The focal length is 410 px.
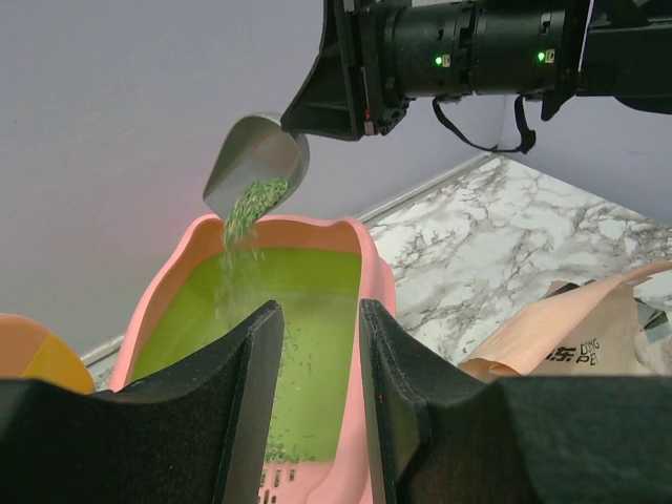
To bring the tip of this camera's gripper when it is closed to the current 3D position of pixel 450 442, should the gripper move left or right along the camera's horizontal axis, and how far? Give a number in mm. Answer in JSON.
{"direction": "right", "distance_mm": 19}

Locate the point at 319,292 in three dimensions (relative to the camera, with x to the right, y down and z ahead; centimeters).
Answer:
(-2.9, 5.0, 59.6)

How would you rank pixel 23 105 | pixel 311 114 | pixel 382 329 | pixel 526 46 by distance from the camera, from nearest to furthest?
pixel 382 329 → pixel 526 46 → pixel 311 114 → pixel 23 105

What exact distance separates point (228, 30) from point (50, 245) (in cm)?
31.4

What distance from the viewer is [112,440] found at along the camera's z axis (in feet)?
0.14

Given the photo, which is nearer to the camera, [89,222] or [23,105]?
[23,105]

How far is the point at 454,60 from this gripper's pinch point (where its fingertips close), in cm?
18.7

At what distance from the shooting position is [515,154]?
35.10 inches

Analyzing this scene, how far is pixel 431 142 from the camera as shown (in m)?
0.77

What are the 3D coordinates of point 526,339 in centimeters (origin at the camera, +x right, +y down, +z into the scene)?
(8.9, 3.9, 19.5)

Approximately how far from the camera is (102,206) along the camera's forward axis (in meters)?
0.47

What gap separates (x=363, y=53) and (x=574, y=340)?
0.22m

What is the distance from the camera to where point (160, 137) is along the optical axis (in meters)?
0.47

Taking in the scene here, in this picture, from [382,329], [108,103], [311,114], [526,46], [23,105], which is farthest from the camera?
[108,103]

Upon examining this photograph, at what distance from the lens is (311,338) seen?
1.791 feet

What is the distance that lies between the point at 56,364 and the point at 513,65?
432 millimetres

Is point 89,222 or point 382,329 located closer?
point 382,329

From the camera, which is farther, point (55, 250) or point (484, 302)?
point (484, 302)

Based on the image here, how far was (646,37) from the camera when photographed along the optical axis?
200mm

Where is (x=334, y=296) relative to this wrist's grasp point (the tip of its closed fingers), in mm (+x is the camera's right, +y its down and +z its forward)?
(-1, 37, 439)

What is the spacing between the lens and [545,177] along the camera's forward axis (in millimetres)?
792

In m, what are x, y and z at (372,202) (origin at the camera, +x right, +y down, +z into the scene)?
(0.059, -0.101, 0.755)

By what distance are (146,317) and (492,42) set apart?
0.40 m

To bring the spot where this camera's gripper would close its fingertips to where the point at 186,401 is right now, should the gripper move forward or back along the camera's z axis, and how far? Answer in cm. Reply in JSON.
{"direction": "back", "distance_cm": 9.1}

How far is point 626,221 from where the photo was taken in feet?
2.23

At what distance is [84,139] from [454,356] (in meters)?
0.49

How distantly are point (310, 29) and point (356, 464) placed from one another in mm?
493
